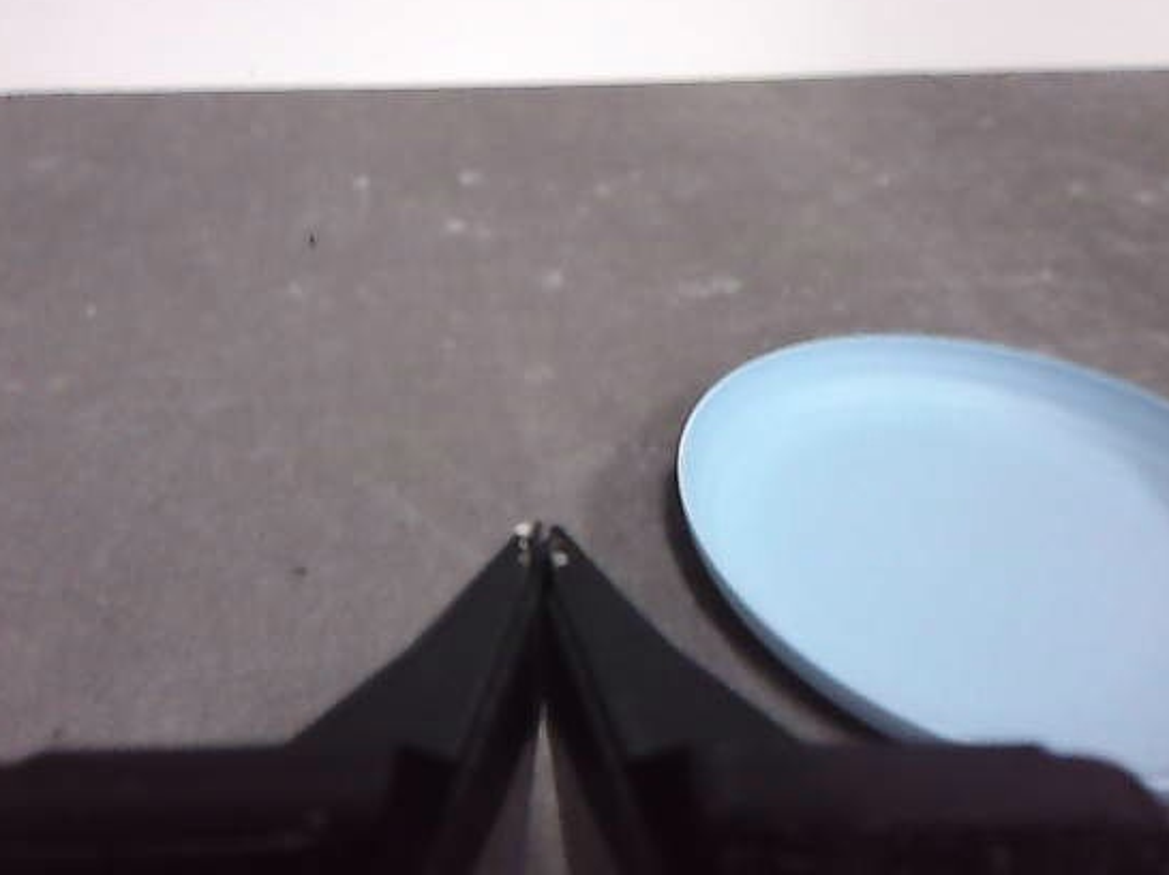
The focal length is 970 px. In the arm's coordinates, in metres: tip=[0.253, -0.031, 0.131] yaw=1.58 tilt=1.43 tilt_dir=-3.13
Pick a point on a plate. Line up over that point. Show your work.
Plate: pixel (960, 531)
Where the gripper would land: below the image
Error right in the image ≈ 0.142 m
Error up in the image ≈ 0.156 m
Image right, in the arm's axes = (cos(yaw), sin(yaw)) = (cos(1.58), sin(1.58)) = (-0.009, 1.000)
Image up, in the arm's axes = (-sin(yaw), cos(yaw)) = (-1.000, -0.009)
Move = error right · image right + error up · image up = 0.142 · (-0.009, 1.000) + 0.156 · (-1.000, -0.009) = (-0.157, 0.141) m
Target = tip + move = (0.253, -0.031) + (-0.157, 0.141) = (0.096, 0.110) m
Distance to move = √((-0.157)² + 0.141²) = 0.211 m
Already lined up (within 0.02 m)? 0.211 ≥ 0.02, so no
